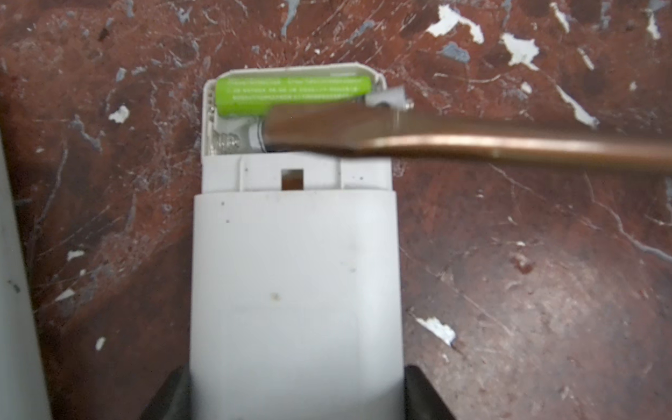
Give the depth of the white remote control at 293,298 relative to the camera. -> 88 millimetres.
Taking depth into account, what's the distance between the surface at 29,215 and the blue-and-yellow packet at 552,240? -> Not found.
